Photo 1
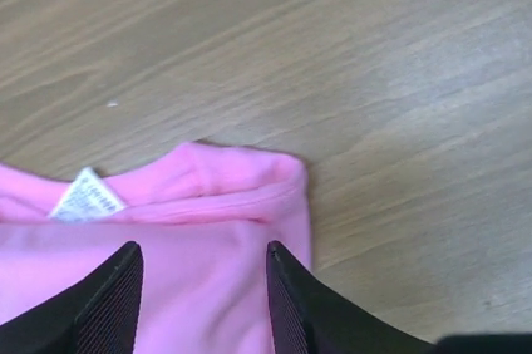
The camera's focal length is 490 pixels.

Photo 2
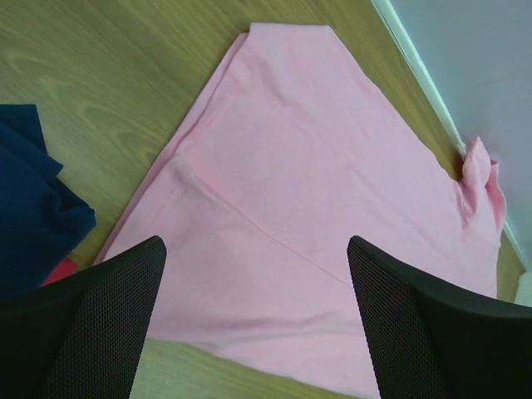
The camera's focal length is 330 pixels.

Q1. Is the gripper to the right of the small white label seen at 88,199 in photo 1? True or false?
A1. True.

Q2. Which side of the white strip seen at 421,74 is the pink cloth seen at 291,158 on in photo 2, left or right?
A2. left

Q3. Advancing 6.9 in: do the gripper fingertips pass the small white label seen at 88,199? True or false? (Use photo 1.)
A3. True.

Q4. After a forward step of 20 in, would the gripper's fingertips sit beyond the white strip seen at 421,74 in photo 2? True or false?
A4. True.

